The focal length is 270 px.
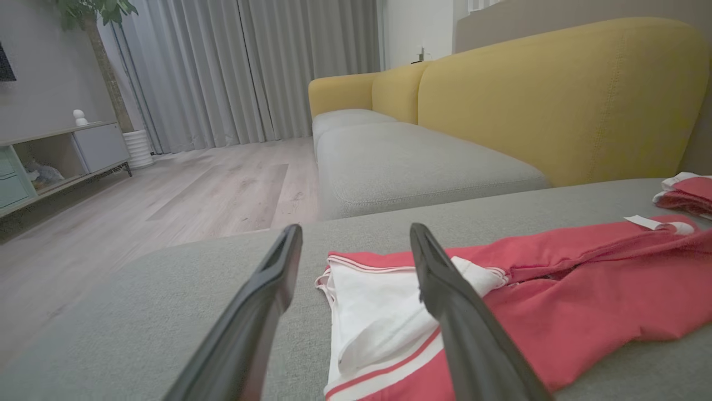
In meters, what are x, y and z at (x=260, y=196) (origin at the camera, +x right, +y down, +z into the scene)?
(-0.588, -0.101, 1.670)

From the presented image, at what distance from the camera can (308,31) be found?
312.1 centimetres

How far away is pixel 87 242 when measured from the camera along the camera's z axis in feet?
4.193

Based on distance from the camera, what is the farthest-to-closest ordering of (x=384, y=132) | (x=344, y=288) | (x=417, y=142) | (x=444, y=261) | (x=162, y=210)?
(x=162, y=210) > (x=384, y=132) > (x=417, y=142) > (x=344, y=288) > (x=444, y=261)

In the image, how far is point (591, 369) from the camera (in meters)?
0.176

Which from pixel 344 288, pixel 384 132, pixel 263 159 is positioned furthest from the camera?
pixel 263 159

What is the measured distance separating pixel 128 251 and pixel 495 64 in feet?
5.389

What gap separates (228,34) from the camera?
118.25 inches

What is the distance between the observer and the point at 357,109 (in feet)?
8.320

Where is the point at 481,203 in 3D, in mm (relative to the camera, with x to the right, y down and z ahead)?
(201, -15, 435)

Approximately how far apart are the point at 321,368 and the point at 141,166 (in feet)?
10.978

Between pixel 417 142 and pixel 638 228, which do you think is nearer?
pixel 638 228

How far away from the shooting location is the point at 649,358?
0.580 ft

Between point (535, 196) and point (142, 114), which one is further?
point (142, 114)

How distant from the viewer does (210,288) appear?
0.982ft

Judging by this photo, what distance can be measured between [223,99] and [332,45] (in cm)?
147.4

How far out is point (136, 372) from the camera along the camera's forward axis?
211 millimetres

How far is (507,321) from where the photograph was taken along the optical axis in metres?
0.196

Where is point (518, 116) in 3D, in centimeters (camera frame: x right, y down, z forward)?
(47.8, -28.5, 79.0)

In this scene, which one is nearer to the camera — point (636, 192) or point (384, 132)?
point (636, 192)

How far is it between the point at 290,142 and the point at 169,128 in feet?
4.986

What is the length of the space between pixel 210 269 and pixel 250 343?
0.322 meters

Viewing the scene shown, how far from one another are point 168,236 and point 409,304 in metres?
1.420
